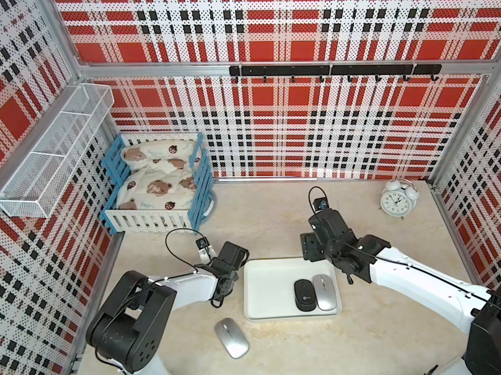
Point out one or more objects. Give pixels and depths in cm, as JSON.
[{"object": "bear print blanket", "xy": [141, 188], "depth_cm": 108.8}, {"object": "white twin-bell alarm clock", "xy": [399, 199], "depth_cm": 106.5}, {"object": "bear print pillow", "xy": [176, 154], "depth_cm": 109.4}, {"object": "blue white toy crib", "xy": [152, 182], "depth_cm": 110.4}]
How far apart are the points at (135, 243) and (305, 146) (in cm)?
68.9
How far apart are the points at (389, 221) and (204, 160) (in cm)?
68.7
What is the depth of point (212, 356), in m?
0.833
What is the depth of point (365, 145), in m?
1.174
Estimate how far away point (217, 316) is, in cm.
90.3
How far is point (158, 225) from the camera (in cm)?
105.3
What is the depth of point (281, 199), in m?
1.176
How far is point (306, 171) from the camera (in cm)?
127.4
